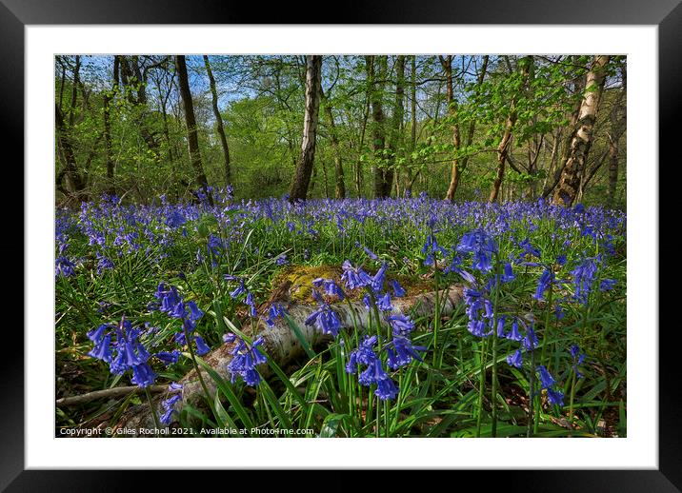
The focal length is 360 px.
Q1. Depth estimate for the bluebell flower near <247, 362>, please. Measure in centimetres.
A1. 56.4

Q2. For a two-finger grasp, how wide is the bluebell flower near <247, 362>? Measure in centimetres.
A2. 5.5

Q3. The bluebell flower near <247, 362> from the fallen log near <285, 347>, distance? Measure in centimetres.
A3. 25.0

